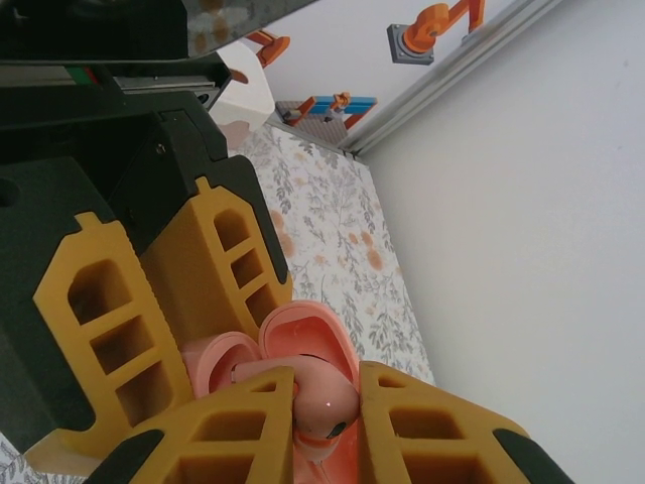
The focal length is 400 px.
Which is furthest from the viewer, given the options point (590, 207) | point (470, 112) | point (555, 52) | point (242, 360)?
point (470, 112)

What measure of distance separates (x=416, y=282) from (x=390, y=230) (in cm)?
12.8

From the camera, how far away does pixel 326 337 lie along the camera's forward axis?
10.2 centimetres

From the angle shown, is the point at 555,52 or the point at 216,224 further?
the point at 555,52

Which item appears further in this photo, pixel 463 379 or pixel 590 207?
pixel 463 379

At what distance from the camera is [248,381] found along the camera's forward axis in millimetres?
82

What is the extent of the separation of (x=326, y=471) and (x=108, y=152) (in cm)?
9.7

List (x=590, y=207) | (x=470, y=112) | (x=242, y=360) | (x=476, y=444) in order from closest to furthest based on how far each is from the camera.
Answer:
(x=476, y=444) → (x=242, y=360) → (x=590, y=207) → (x=470, y=112)

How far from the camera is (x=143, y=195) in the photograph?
10.6 centimetres

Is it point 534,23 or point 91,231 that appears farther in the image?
point 534,23

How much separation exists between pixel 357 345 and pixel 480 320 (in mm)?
235

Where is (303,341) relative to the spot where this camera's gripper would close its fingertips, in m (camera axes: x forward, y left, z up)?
(0.010, 0.006, 0.008)

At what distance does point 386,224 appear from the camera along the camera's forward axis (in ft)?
2.572

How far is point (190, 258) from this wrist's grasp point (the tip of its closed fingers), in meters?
0.048

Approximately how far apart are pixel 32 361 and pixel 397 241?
770 millimetres

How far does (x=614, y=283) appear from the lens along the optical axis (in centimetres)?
53.5

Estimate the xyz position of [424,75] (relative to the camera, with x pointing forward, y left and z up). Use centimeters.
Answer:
(74.7, -19.1, 31.4)

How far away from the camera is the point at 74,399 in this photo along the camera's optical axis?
0.230 ft

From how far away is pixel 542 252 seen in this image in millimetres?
608

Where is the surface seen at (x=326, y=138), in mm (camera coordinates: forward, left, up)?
(860, -5, 222)

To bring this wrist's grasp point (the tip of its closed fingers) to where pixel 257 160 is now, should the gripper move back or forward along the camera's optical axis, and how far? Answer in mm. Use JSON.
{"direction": "forward", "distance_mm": 509}

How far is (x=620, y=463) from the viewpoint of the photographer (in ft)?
1.644

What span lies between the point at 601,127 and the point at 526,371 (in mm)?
378

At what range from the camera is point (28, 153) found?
3.14 inches

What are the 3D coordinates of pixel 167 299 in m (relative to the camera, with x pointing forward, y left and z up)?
(0.117, 0.046, -0.017)

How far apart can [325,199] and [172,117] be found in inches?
22.96

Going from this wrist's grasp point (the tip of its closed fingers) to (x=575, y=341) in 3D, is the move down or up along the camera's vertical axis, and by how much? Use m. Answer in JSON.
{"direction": "down", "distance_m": 0.108}
